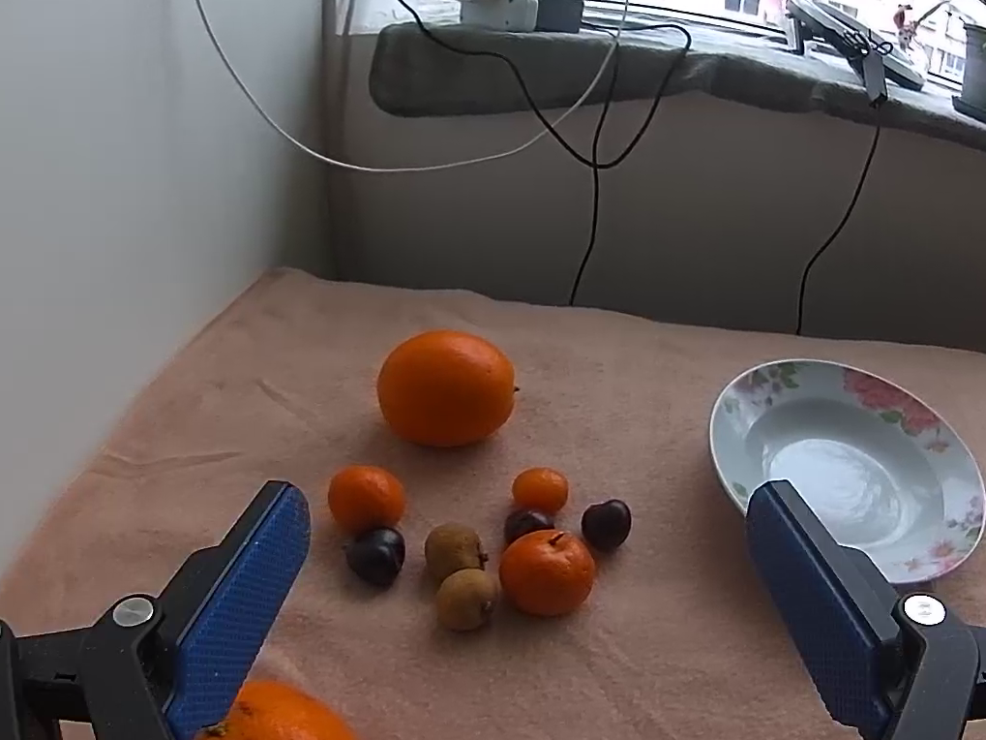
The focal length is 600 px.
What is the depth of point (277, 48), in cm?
43.0
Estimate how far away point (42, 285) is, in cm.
22.7
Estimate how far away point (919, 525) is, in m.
0.272
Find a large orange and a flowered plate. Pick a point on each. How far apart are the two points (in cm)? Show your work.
Large orange: pixel (444, 388), depth: about 30.8 cm
Flowered plate: pixel (875, 463), depth: about 32.1 cm
Gap in the image plane: about 26.8 cm
Depth gap = 32.1 - 30.8 = 1.3 cm
Total distance = sqrt(gap in the image plane^2 + depth gap^2) = sqrt(26.8^2 + 1.3^2) = 26.8 cm
